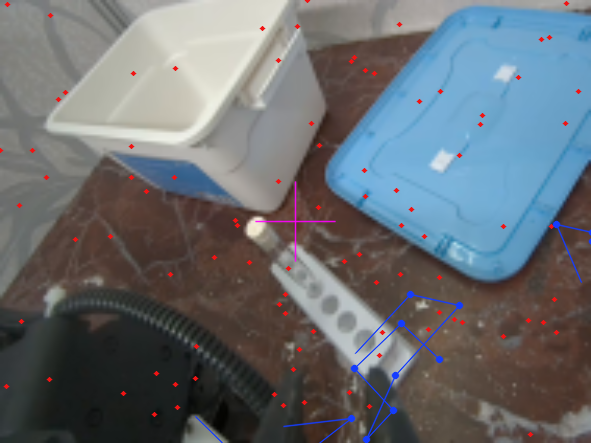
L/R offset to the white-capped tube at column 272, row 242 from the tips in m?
Looks like 0.038 m left.
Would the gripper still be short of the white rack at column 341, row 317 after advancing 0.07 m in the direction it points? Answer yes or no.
Yes.
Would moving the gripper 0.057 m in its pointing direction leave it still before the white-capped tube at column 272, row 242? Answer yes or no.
Yes.
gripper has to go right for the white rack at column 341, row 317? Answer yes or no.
Yes.
